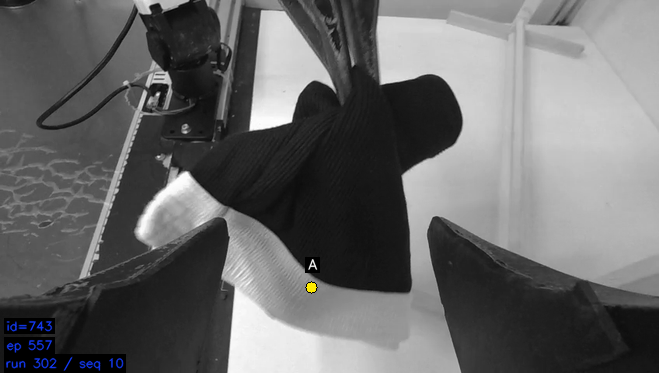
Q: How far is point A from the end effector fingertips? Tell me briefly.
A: Approximately 3.6 cm.
